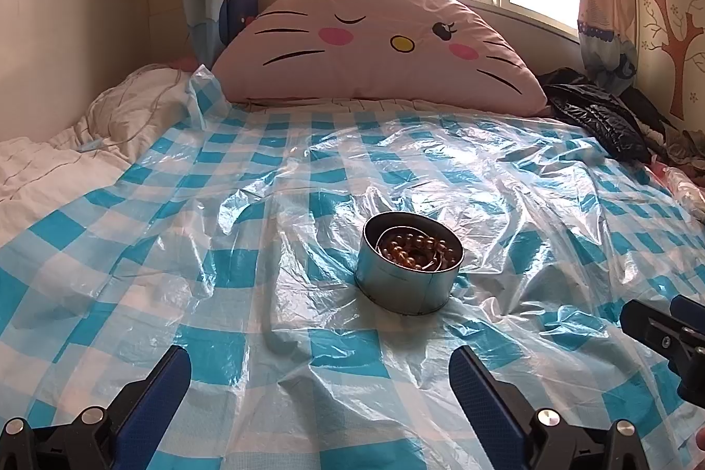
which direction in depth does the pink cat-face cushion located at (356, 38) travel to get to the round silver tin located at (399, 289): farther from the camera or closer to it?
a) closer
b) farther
a
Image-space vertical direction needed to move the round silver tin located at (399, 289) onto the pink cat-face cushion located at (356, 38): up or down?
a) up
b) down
a
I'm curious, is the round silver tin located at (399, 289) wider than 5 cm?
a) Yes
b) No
a
